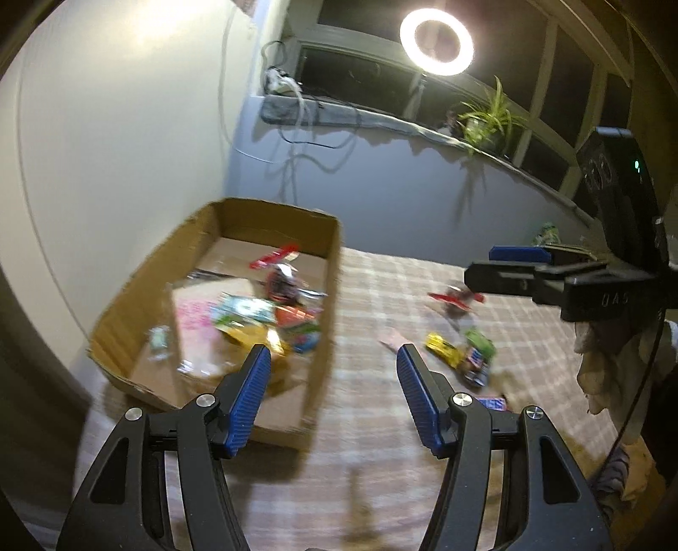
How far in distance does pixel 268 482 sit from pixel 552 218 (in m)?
1.249

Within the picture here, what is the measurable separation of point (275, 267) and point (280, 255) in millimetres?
18

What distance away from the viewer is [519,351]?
0.287m

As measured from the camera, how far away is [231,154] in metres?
0.548

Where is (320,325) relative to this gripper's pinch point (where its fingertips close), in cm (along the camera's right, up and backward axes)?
(-1.2, -0.6, -10.7)

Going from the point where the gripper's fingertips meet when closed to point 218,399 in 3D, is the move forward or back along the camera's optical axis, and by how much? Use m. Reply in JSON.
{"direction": "back", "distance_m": 0.059}

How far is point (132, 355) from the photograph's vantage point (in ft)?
0.549

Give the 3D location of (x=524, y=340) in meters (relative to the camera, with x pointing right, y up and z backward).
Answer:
(0.285, -0.089, -0.306)

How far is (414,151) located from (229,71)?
53.3 centimetres

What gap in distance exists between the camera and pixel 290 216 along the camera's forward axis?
1.059 feet

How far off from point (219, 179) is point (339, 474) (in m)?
0.574

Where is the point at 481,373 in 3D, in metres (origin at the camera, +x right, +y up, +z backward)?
(0.157, -0.099, -0.232)

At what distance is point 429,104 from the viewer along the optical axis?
1160mm

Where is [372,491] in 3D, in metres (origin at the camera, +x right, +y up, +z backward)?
(0.028, -0.153, -0.142)

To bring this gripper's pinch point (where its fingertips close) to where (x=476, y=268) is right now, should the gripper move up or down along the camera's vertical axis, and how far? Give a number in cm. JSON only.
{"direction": "up", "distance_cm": 4.2}

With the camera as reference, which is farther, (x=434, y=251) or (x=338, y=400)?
(x=434, y=251)

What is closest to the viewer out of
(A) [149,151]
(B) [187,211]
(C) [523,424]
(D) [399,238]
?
(C) [523,424]

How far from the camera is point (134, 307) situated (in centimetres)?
17.3

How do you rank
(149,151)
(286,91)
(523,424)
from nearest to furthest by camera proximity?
1. (523,424)
2. (149,151)
3. (286,91)

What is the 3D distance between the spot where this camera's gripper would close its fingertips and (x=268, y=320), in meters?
0.083

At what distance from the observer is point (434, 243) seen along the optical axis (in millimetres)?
851

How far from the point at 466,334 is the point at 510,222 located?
808mm

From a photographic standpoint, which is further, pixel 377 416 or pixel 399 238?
pixel 399 238

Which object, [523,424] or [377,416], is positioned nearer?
[523,424]

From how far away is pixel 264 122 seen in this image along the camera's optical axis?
1.906ft

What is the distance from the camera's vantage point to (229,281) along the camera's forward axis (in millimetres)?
234

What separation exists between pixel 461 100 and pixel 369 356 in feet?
5.229
